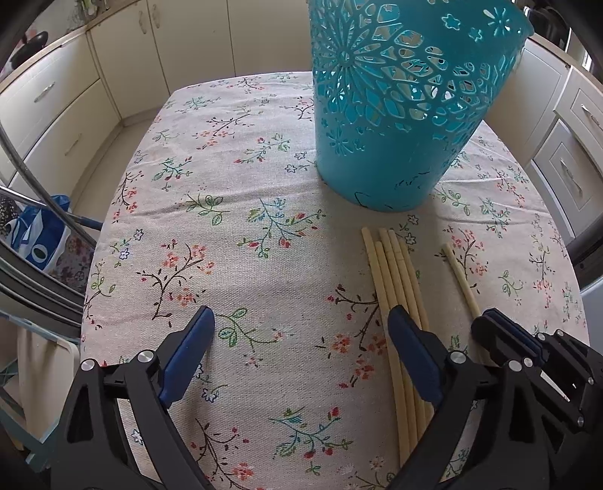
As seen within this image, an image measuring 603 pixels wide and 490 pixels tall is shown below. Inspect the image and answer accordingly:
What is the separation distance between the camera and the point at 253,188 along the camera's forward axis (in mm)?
166

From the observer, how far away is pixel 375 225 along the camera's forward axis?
15.5cm

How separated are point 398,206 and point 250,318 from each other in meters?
0.123

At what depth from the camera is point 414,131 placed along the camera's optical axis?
3.68 inches

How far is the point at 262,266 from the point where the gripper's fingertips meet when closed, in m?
0.032

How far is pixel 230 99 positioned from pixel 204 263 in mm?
218

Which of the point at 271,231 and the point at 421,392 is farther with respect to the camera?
the point at 271,231

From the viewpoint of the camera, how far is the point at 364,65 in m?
0.076

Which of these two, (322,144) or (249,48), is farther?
(249,48)

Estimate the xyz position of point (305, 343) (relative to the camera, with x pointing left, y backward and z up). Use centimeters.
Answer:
(-0.3, -11.5, -5.2)

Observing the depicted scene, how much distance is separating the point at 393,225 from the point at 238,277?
0.361 ft

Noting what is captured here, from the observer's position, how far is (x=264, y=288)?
0.425ft

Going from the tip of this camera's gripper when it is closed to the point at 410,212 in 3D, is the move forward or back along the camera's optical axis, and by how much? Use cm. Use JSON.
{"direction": "forward", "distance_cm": 3.1}

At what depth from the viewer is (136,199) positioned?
6.19 inches

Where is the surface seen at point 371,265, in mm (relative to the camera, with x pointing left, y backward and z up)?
(-44, -138, -12)

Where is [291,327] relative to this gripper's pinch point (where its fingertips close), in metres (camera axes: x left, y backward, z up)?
(0.004, 0.011, -0.009)

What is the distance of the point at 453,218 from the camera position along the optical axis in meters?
0.161

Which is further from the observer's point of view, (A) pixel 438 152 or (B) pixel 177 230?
(B) pixel 177 230

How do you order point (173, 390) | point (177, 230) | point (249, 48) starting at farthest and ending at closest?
point (249, 48)
point (177, 230)
point (173, 390)

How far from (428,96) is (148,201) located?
0.653 feet

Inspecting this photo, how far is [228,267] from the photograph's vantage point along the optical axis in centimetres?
13.5

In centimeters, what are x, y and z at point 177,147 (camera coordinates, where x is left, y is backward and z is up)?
(12.0, -18.9, 9.5)

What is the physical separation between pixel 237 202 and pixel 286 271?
0.063 metres

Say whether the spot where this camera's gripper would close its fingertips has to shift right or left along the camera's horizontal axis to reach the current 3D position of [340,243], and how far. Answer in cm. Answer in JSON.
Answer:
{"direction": "right", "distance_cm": 2.6}

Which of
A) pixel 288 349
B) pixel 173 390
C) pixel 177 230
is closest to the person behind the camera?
pixel 173 390

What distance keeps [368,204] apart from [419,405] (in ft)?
0.442

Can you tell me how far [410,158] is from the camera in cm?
11.1
